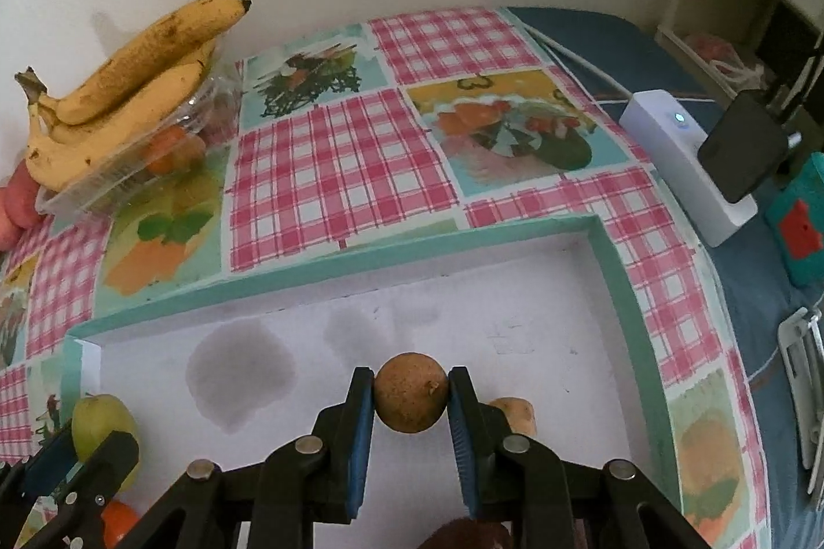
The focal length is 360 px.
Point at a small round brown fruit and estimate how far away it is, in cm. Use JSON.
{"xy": [409, 386], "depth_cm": 11.2}
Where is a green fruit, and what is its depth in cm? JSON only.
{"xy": [110, 410], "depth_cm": 11.7}
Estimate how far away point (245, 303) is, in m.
0.155
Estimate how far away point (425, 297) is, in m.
0.161
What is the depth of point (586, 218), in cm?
14.0
